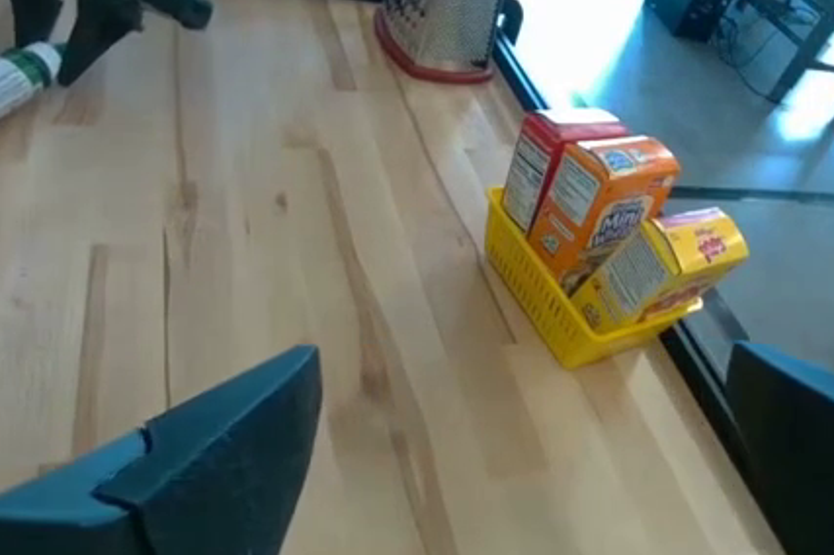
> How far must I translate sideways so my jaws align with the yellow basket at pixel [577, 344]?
2.2 in right
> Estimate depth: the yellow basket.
17.2 in
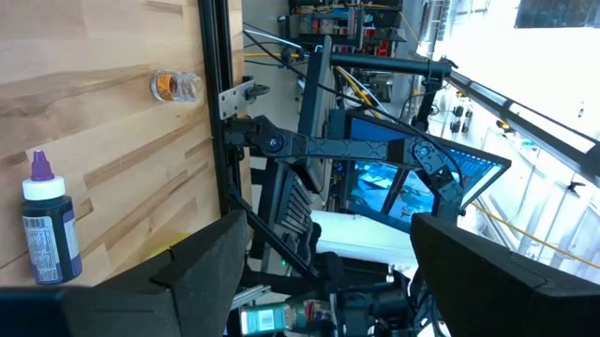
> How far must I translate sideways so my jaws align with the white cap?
9.0 in left
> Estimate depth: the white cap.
10.1 in
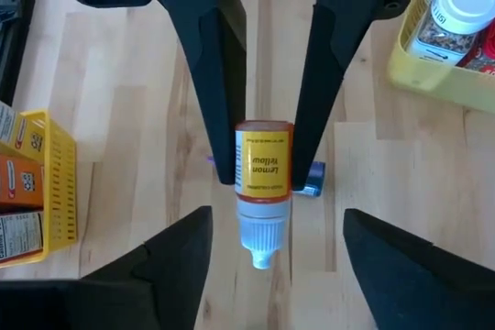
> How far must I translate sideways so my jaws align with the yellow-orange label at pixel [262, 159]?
0.3 in left
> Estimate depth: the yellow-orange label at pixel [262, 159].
3.4 in
